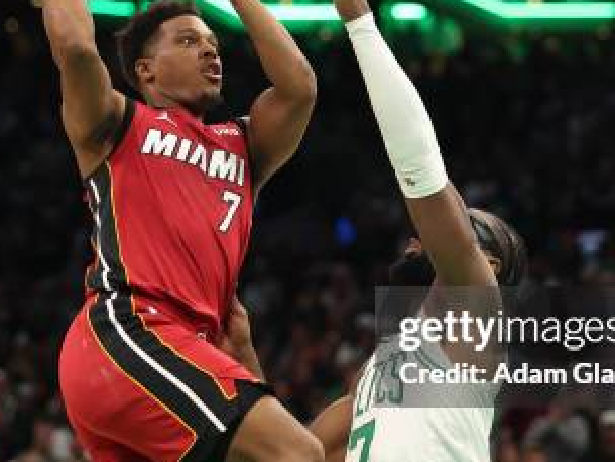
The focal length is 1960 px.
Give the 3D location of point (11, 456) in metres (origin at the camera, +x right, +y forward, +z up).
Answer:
(-2.60, 17.13, -1.98)

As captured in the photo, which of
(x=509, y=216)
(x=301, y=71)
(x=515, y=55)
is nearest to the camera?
(x=301, y=71)

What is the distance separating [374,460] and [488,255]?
558mm

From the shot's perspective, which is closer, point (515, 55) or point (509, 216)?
point (509, 216)

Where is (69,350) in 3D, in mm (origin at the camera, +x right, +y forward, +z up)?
(-623, 5116, -312)

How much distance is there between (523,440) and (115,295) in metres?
9.12

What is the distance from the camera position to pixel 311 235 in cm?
2188

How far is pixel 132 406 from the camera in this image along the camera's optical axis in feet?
16.1

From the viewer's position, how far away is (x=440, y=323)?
179 inches

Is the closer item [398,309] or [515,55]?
[398,309]

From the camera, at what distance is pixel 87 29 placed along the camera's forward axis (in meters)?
4.99

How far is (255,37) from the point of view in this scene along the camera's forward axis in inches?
209

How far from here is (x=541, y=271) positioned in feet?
59.8

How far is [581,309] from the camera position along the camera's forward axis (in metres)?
7.02

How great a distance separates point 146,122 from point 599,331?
226 cm

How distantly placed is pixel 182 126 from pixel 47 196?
18.9m

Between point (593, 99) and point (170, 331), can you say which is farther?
point (593, 99)

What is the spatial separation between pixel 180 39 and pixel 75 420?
3.58 feet

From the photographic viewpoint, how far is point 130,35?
548 centimetres

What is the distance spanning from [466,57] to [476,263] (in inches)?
802

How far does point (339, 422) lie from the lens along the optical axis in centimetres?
508

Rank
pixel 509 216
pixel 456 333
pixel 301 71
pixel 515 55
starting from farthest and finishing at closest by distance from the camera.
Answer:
1. pixel 515 55
2. pixel 509 216
3. pixel 301 71
4. pixel 456 333

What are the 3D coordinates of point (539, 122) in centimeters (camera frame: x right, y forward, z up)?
(267, 2260, 126)
